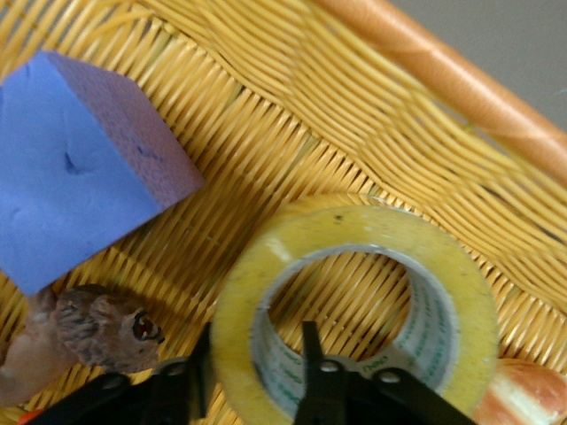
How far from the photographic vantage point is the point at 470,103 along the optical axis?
10.1 centimetres

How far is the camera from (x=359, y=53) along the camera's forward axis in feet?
0.348

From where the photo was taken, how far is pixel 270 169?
168 mm

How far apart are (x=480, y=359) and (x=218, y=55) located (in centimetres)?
16.5

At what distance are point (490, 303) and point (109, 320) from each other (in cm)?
16.0

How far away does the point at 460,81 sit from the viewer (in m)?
0.098

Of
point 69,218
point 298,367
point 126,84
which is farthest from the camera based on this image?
point 298,367

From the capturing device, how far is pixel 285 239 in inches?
4.76

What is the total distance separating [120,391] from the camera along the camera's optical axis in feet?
0.342

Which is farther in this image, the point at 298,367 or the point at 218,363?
the point at 298,367

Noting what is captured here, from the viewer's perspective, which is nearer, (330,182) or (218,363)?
(218,363)

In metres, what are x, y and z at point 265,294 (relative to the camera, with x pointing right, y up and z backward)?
(-0.007, -0.030, -0.126)

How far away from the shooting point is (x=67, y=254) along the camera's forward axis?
115 mm

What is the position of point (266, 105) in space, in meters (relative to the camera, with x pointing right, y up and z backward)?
(-0.009, 0.051, -0.162)

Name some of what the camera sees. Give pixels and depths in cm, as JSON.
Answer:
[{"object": "tape", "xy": [354, 305], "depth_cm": 18.0}]

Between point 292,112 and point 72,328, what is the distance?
14.1cm

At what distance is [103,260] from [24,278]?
5.8 cm

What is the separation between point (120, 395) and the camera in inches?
4.08
